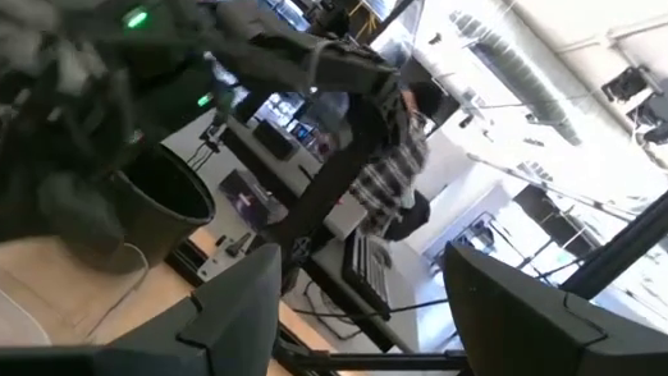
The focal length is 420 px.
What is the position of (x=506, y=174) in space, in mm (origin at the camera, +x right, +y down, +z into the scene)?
(1969, -155, 4799)

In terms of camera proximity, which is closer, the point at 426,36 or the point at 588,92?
the point at 588,92

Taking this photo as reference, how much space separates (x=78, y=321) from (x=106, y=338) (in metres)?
0.035

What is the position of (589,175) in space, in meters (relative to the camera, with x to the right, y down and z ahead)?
(2.715, -0.130, 4.463)

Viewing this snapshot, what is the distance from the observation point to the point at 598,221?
14.805ft

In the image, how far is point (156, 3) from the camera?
241 millimetres

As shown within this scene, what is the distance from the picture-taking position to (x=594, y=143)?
13.356ft

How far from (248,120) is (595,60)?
12.445 ft

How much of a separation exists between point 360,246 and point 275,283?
44.32 inches

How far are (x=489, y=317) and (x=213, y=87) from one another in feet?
0.896

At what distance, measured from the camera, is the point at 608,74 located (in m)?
3.736

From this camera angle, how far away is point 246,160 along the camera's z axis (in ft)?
3.418

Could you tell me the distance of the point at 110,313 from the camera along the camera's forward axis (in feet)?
1.567

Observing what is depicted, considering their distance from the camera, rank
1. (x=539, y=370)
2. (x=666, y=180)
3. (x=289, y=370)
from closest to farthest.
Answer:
(x=539, y=370), (x=289, y=370), (x=666, y=180)

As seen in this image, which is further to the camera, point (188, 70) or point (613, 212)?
point (613, 212)

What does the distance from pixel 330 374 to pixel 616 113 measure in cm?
430.4

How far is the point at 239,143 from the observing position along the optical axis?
1.046 meters

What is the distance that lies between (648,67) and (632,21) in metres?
0.444

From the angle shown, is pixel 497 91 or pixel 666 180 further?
pixel 497 91

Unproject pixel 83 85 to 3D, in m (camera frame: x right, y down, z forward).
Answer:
(-0.158, -0.065, 0.254)

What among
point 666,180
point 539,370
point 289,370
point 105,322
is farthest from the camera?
point 666,180

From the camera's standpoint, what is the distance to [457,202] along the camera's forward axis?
191.93 inches

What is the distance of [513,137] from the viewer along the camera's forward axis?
4.762 metres
